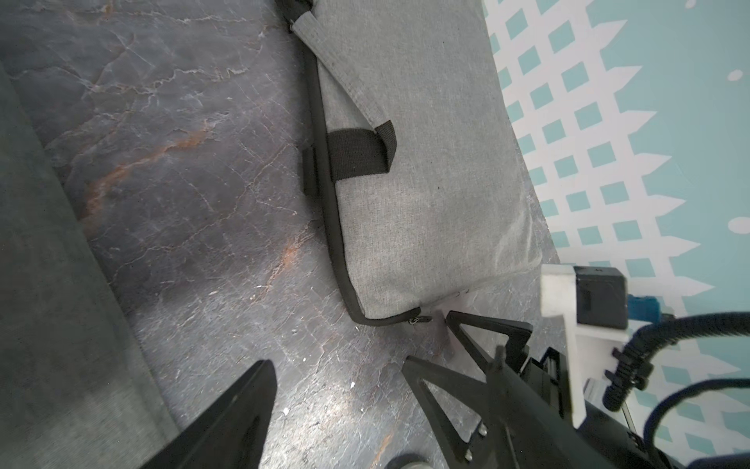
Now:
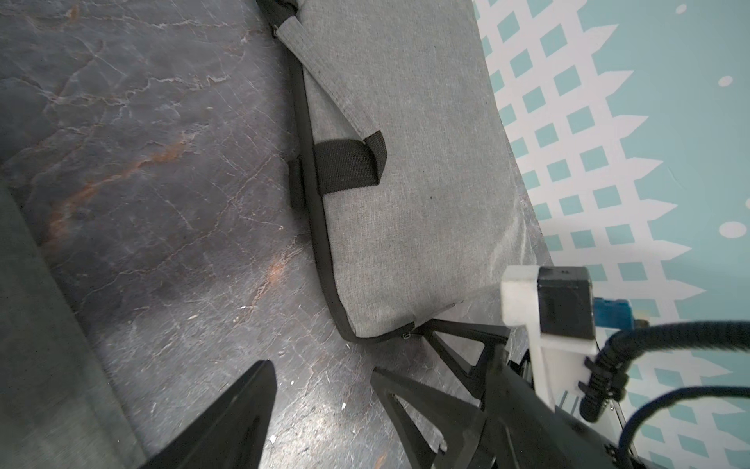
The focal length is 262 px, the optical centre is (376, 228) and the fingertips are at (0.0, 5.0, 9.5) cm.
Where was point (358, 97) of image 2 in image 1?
[369, 88]
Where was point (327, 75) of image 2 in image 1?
[340, 67]
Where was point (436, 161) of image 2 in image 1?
[444, 153]
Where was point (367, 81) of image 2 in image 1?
[378, 74]
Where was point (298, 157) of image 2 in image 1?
[311, 145]
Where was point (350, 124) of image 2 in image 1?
[361, 114]
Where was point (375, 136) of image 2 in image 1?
[386, 126]
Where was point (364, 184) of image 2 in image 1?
[374, 172]
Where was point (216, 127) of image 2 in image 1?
[235, 116]
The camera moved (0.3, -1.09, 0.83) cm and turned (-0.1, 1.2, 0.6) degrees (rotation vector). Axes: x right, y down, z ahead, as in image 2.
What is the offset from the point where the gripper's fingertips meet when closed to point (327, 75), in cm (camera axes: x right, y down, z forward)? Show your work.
Same point in image 1: (340, 67)
Lens distortion: small
Corrected for the turn = (340, 67) rotated by (0.1, -1.2, -0.6) degrees = (333, 66)
Shift in y = 66 - 75 = -9 px, too small to triangulate
Depth by eye: about 19.8 cm
Right of the camera: about -3.8 cm
Down from the camera: about -10.8 cm
Offset = (right, down, depth) - fingertips = (-3.8, -10.8, 19.8) - (0.0, 5.0, 9.5) = (-3.8, -15.8, 10.3) cm
Is that point where the fingertips would close? no
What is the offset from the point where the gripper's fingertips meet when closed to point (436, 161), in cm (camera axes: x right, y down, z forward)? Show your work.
Same point in image 1: (444, 153)
Lens distortion: small
Corrected for the turn = (444, 153) rotated by (0.1, -1.2, -0.6) degrees = (437, 152)
Shift in y = 152 - 161 = -9 px, too small to triangulate
Depth by eye: about 26.8 cm
Right of the camera: about 6.1 cm
Down from the camera: about -6.5 cm
Offset = (right, down, depth) - fingertips = (6.1, -6.5, 26.8) - (0.0, 5.0, 9.5) = (6.1, -11.5, 17.3) cm
Is that point where the fingertips would close? no
